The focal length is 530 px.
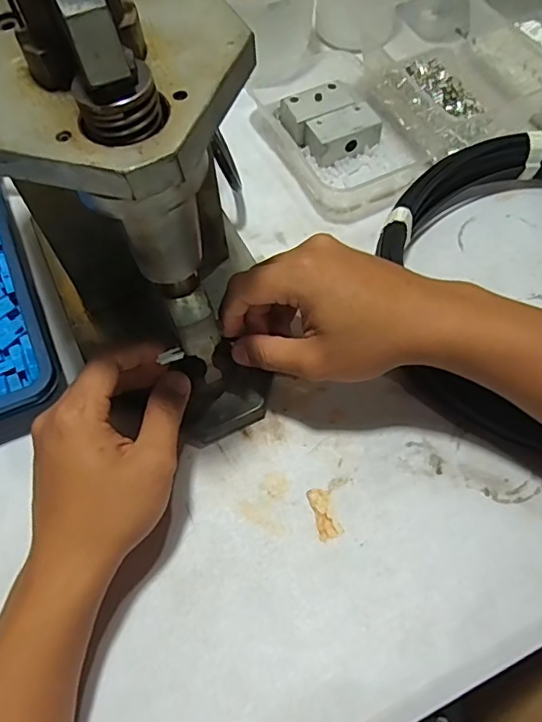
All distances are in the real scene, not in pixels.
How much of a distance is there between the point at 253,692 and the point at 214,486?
4.79 inches

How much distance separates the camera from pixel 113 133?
0.656ft

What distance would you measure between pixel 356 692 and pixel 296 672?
3.4 centimetres

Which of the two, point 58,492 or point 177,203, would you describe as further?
point 58,492

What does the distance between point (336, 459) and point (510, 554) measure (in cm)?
12.0

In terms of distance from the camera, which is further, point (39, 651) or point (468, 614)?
point (468, 614)

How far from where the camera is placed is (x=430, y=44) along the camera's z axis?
1.867ft

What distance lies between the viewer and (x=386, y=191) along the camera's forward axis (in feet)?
1.575

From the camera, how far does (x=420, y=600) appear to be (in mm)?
316

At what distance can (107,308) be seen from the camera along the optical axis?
40.9 centimetres

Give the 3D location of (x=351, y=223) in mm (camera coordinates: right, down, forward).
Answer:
(71, -121, 467)

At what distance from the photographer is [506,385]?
300 mm

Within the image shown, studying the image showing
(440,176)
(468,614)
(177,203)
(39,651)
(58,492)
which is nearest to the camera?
(177,203)

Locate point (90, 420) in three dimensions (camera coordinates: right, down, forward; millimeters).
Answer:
(-99, 33, 288)

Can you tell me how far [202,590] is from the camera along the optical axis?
0.324 metres

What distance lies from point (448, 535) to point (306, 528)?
90 mm

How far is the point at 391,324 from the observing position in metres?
0.300

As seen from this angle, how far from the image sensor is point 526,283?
431mm

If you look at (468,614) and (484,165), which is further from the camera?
(484,165)

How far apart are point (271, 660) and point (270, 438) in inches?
5.35

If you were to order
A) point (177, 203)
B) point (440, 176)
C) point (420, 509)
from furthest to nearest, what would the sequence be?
point (440, 176) > point (420, 509) > point (177, 203)

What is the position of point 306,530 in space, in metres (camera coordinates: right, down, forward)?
(0.023, 0.109, 0.341)

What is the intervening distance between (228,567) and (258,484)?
5.6cm
